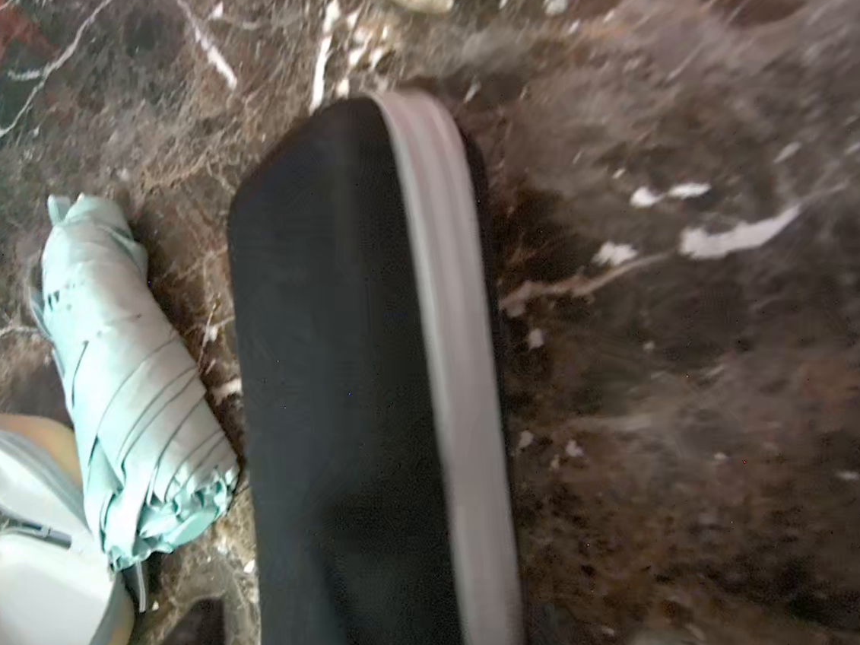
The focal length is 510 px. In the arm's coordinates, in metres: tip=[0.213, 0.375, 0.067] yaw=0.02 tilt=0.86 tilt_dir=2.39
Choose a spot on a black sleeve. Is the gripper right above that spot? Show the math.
Black sleeve: pixel (347, 401)
Where the gripper would land: (392, 602)
Offset right in the image ~ -0.011 m
Offset up in the image ~ 0.035 m
Image right, in the arm's axes = (cos(yaw), sin(yaw)) = (cos(0.02), sin(0.02)) = (1.000, 0.020)
Image up, in the arm's axes = (-sin(yaw), cos(yaw)) = (-0.020, 1.000)
Move = offset right * image right + offset up * image up = -0.011 * (1.000, 0.020) + 0.035 * (-0.020, 1.000) = (-0.012, 0.035) m
New position = tip + move = (0.213, 0.375) + (-0.012, 0.035) = (0.201, 0.410) m
Distance to move = sqrt((-0.012)**2 + 0.035**2) = 0.037 m
Lined up (within 0.02 m)? 0.037 >= 0.02, so no
